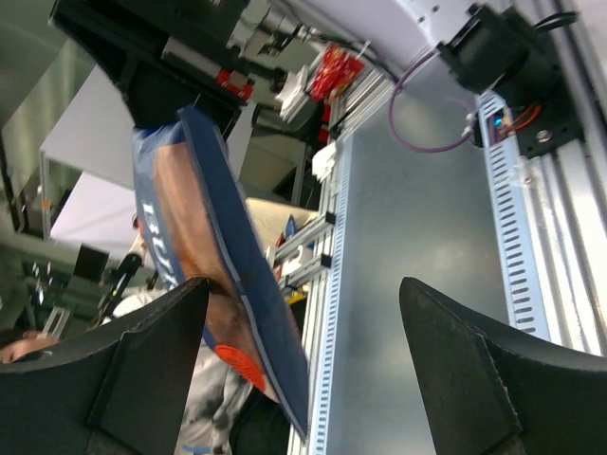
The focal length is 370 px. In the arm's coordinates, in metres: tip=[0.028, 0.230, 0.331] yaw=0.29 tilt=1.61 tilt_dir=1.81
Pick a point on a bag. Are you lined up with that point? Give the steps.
Bag: pixel (199, 234)
Going straight down, the gripper lands at: (302, 279)
Error right in the picture ≈ 0.000 m
Error up in the picture ≈ 0.002 m
Picture right, in the arm's axes = (cos(yaw), sin(yaw)) = (cos(0.29), sin(0.29)) = (0.958, 0.286)
Picture up, in the arm's axes = (-sin(yaw), cos(yaw)) = (-0.286, 0.958)
Move = error right × picture right + error up × picture up = 0.000 × (0.958, 0.286) + 0.002 × (-0.286, 0.958) = (-0.001, 0.002) m
New position = tip + move = (0.028, 0.230) + (-0.001, 0.002) = (0.027, 0.232) m
Length of the move = √((-0.001)² + 0.002²) = 0.002 m
Lined up (within 0.02 m)? 0.002 < 0.02, so yes
